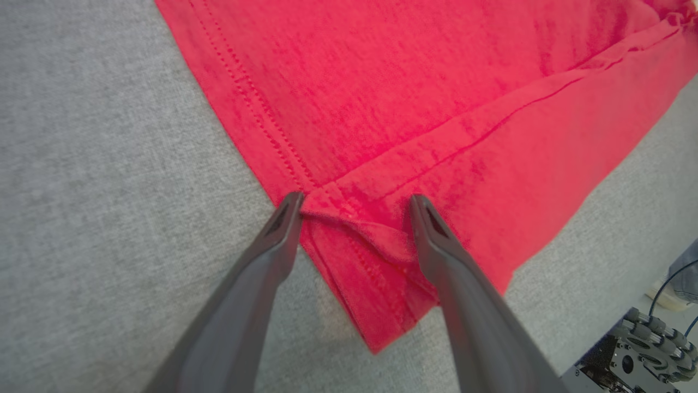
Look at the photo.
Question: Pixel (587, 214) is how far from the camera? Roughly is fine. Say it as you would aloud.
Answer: Fourteen centimetres

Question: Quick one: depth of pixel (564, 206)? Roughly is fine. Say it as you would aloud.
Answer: Thirteen centimetres

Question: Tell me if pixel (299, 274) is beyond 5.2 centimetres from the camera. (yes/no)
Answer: Yes

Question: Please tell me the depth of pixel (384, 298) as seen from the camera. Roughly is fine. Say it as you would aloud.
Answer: Ten centimetres

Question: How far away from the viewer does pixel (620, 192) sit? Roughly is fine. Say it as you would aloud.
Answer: Fifteen centimetres

